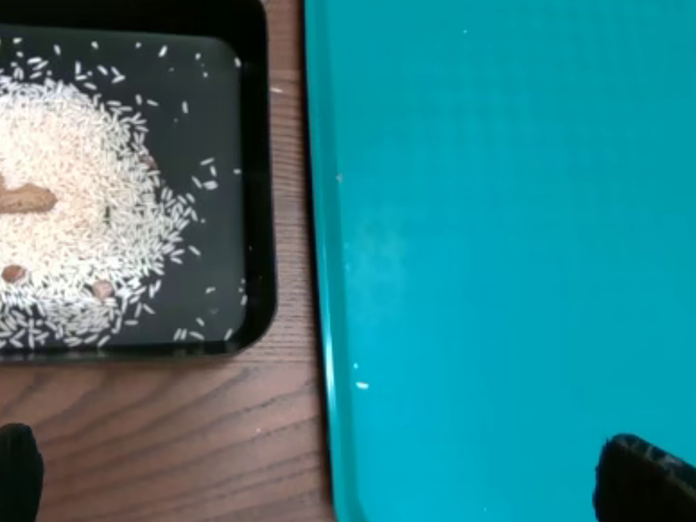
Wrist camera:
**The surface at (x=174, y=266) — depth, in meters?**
about 0.282 m

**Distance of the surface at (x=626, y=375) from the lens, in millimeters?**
about 331 mm

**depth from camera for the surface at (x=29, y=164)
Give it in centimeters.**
about 27.1 cm

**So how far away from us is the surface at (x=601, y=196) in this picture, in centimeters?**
about 35.1 cm

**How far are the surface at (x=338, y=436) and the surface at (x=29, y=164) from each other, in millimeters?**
about 196 mm

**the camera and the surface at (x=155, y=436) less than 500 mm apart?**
yes

